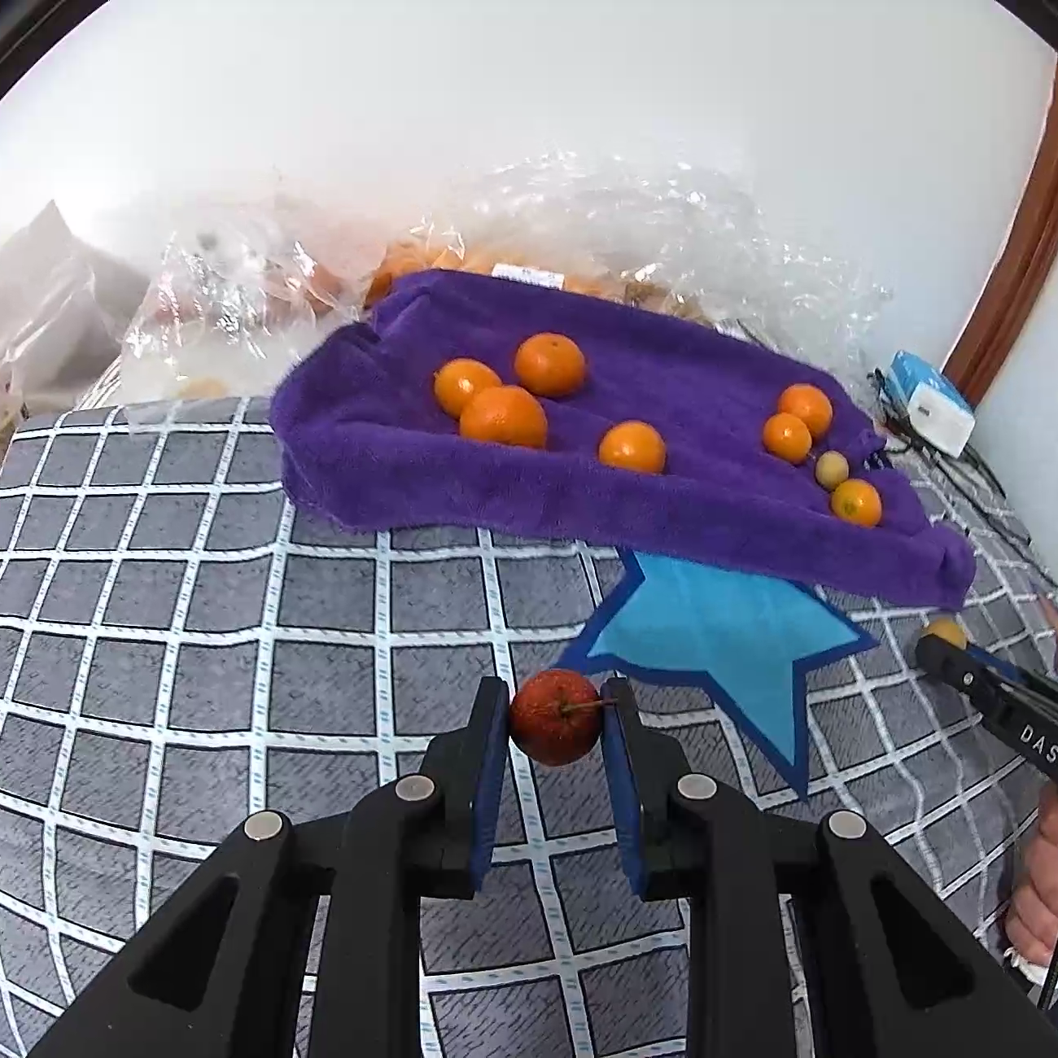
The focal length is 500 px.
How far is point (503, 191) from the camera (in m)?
0.320
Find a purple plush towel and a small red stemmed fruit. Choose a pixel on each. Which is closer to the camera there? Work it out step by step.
Purple plush towel: pixel (399, 456), depth ≈ 17.8 cm
Small red stemmed fruit: pixel (555, 717), depth ≈ 10.6 cm
Depths: 10.6 < 17.8
Closer to the camera: small red stemmed fruit
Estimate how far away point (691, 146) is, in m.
0.335
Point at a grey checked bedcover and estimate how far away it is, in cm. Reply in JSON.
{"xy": [155, 652], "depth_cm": 13.9}
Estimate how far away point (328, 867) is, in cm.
6.1
